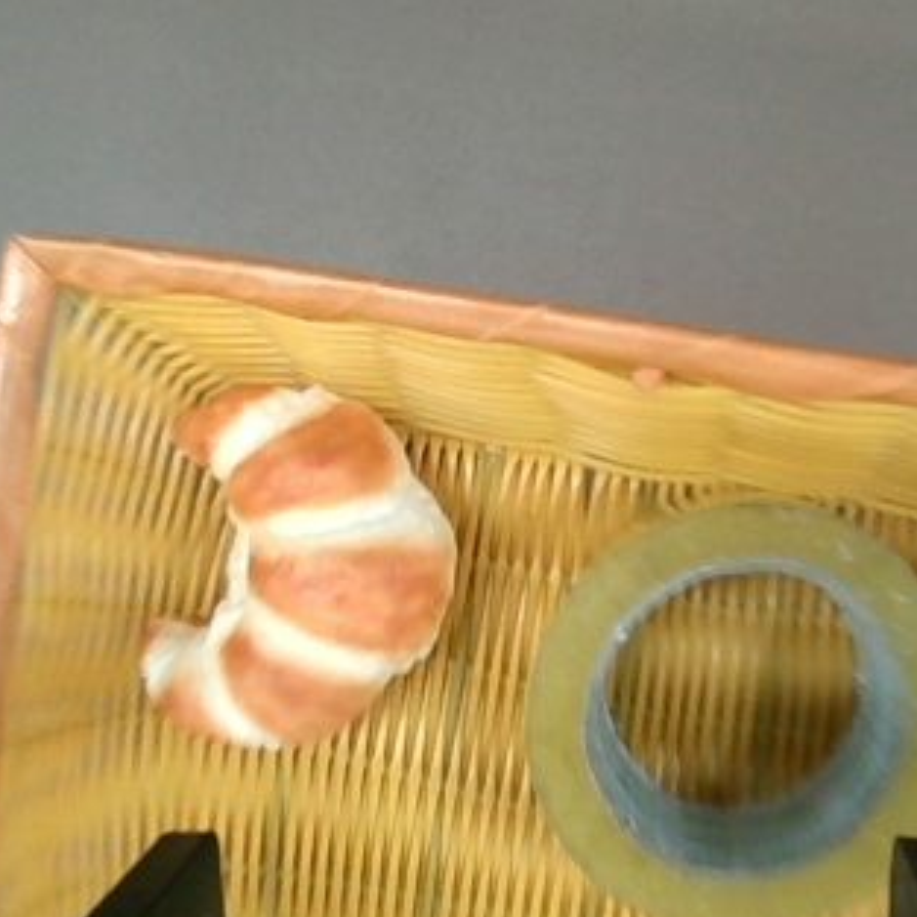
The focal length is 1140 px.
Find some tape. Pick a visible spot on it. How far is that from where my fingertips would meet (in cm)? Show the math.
Where the fingertips would meet: pixel (556, 904), depth: about 16.4 cm
Tape: pixel (754, 886), depth: about 28.7 cm
Forward = object depth - fingertip depth = 28.7 - 16.4 = 12.3 cm
Right of the fingertips: about 4.2 cm
Down from the fingertips: about 4.2 cm
Total distance = sqrt(forward^2 + right^2 + down^2) = sqrt(12.3^2 + 4.2^2 + 4.2^2) = 13.7 cm
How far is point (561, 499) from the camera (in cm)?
33.6
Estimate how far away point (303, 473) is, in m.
0.29
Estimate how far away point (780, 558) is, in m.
0.29
